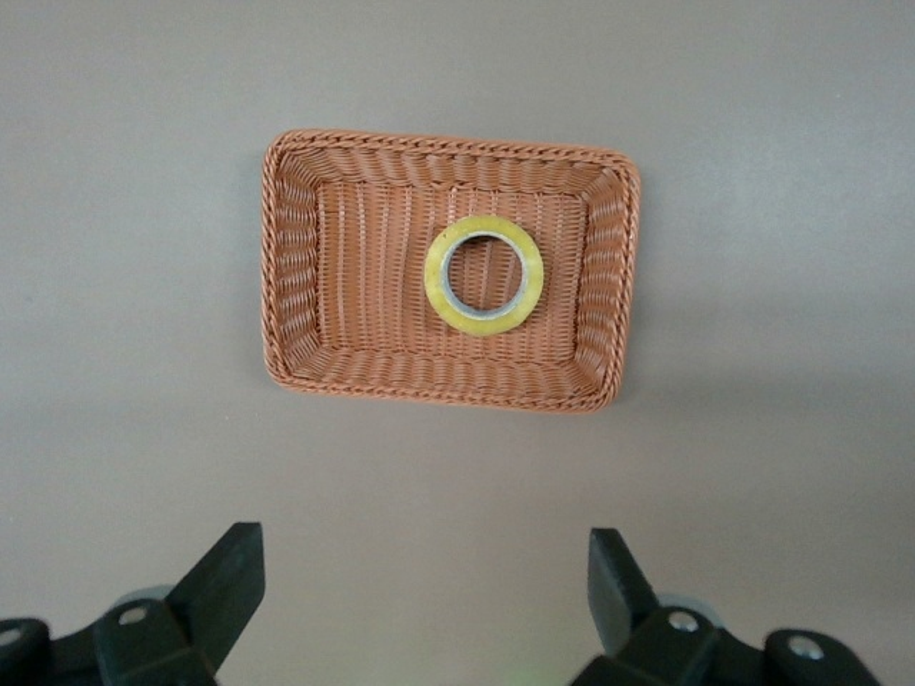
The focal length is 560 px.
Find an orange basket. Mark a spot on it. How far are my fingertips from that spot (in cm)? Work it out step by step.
Where the fingertips would meet: pixel (427, 558), depth ≈ 16.4 cm
Orange basket: pixel (358, 203), depth ≈ 56.2 cm
Ahead = object depth - fingertip depth = 56.2 - 16.4 = 39.8 cm
Right of the fingertips ≈ -9.5 cm
Down from the fingertips ≈ -21.0 cm
Total distance = √(ahead² + right² + down²) = √(39.8² + (-9.5)² + (-21.0)²) = 46.0 cm
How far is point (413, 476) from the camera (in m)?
0.614
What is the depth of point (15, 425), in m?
0.618
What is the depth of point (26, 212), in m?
0.578
